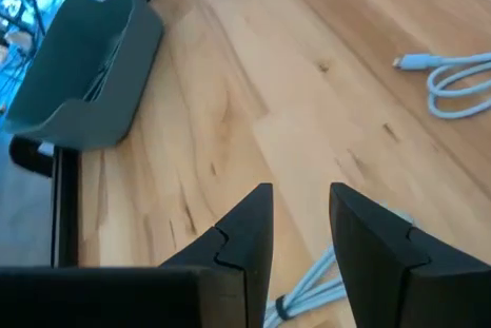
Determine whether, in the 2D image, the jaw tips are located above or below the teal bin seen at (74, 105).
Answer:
In the 2D image, the jaw tips are below the teal bin seen at (74, 105).
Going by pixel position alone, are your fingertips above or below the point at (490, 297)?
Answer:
The fingertips appear above the point at (490, 297) in the image.
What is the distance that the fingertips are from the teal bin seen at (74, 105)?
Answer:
Something like 29.3 cm.
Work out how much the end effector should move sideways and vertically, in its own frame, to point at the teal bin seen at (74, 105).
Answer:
Move 19.8 cm to the left and 2.2 cm down.
